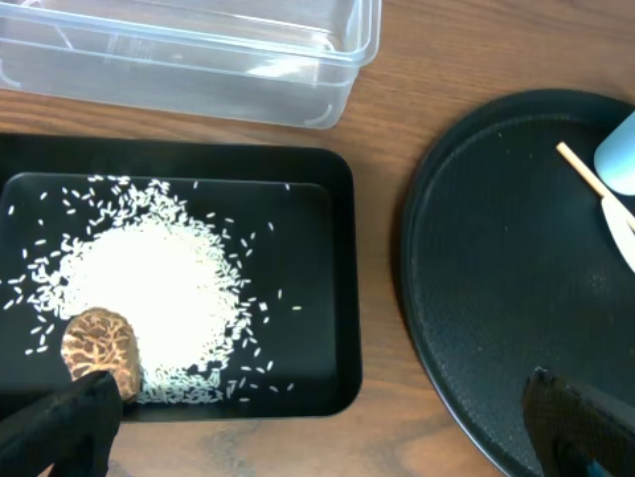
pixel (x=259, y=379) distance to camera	29.7 cm
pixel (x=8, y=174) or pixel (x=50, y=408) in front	pixel (x=50, y=408)
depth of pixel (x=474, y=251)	34.9 cm
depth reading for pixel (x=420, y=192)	35.4 cm
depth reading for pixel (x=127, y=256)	31.3 cm
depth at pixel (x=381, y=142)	37.7 cm
